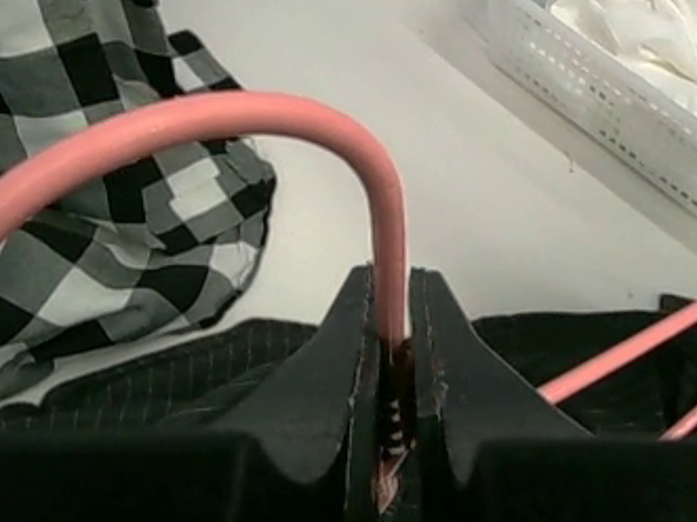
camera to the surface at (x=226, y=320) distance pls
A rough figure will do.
56 centimeters
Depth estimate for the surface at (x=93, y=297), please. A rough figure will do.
49 centimeters
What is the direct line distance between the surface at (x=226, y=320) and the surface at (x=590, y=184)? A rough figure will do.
32 centimeters
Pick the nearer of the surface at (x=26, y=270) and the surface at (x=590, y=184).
the surface at (x=26, y=270)
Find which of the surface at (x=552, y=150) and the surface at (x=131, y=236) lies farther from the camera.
the surface at (x=552, y=150)
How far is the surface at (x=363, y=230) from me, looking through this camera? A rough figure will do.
61 centimeters
